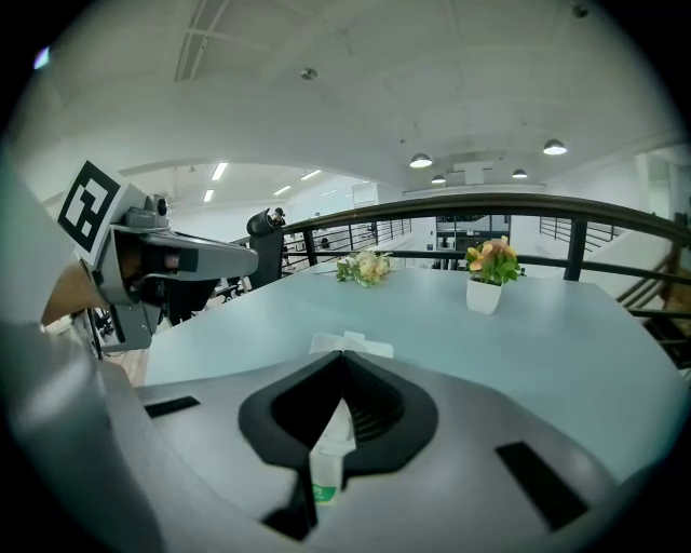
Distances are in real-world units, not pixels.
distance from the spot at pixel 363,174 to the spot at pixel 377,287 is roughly 439cm
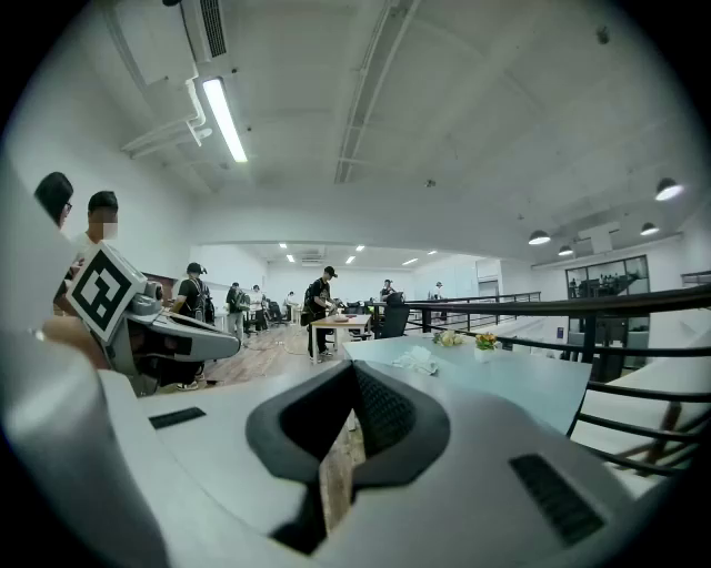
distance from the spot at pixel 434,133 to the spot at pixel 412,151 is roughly 50cm
